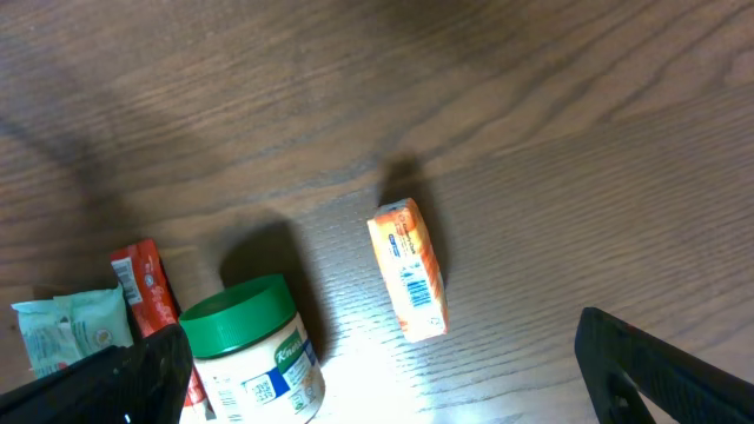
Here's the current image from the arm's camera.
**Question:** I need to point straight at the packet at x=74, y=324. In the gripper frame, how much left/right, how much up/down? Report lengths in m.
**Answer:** left: 0.207 and down: 0.109

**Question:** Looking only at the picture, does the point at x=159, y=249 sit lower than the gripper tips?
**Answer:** no

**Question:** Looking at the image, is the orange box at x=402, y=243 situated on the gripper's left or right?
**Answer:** right

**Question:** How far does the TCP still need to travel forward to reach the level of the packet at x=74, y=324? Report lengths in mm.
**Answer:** 131

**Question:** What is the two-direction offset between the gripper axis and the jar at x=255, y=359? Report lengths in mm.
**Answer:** left: 65 and down: 90

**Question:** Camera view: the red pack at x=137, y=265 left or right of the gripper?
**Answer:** left

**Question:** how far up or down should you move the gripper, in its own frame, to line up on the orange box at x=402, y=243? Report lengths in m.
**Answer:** down: 0.030

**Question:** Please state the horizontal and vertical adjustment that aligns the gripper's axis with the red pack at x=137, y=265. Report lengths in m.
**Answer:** left: 0.167 and down: 0.075

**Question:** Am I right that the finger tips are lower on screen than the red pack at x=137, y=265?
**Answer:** yes

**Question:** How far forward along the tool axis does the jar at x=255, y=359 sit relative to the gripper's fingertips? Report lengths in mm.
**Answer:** 84

